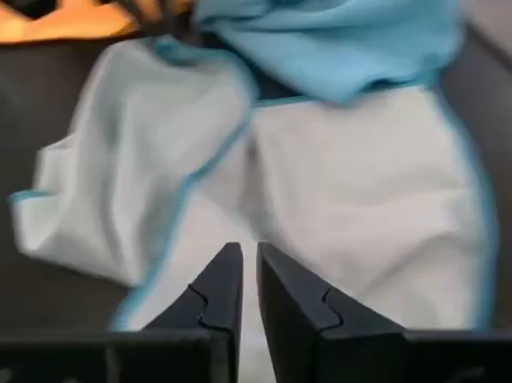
### Is the pale blue towel near (331, 45) sitting left or right of the fingertips?
Right.

### How much approach distance remains between the fingertips and the pale blue towel near (331, 45) (cm)? Roughly is fine. Spell it out.
Twenty-one centimetres.

### Where does the pale blue towel near (331, 45) lie vertically with respect to the gripper's line of approach, according to the wrist camera (cm)? Roughly is fine. Spell it out.
Up: eight centimetres.

